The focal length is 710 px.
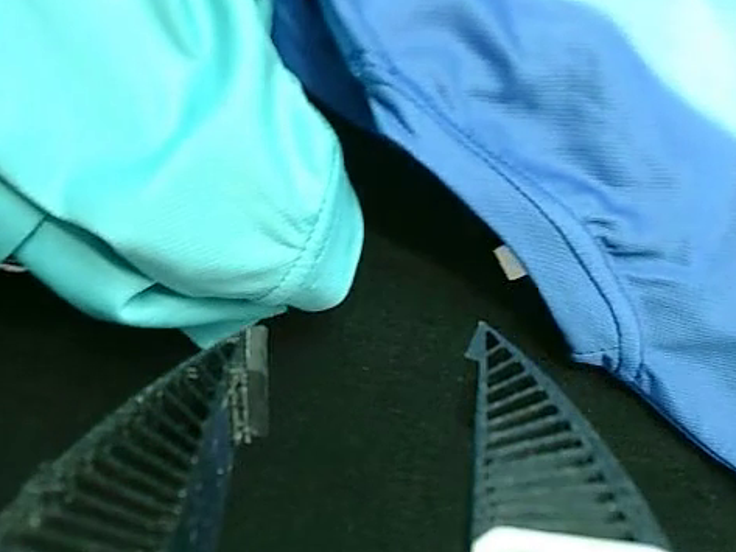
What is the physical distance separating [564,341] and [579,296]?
1.9 centimetres

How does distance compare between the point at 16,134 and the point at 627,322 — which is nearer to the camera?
the point at 16,134

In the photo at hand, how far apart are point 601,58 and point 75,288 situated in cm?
19.4

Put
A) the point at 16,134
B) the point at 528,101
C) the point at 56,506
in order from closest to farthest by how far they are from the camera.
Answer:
the point at 56,506 < the point at 16,134 < the point at 528,101

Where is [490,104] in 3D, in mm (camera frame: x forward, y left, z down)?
(254, -44, -61)

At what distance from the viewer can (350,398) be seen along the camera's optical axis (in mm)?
266

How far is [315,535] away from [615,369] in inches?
5.05

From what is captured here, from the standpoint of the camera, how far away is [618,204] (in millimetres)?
260

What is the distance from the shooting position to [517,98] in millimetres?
255

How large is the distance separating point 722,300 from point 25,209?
0.23 metres

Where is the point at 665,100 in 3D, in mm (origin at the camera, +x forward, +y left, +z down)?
(259, -106, -63)

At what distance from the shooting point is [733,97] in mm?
260

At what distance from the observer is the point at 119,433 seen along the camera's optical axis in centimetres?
9.7

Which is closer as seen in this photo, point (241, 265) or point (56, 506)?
point (56, 506)

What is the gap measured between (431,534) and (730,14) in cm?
21.6

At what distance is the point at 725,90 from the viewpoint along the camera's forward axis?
0.854ft

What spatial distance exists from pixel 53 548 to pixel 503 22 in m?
0.23

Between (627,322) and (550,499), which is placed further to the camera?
(627,322)

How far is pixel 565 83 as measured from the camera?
255 mm

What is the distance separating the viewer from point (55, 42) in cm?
17.8

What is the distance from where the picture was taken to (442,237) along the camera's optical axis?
0.26m

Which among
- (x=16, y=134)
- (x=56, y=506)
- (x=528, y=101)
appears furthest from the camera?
(x=528, y=101)

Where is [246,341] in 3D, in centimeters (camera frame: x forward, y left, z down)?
(13.0, 2.2, 1.2)
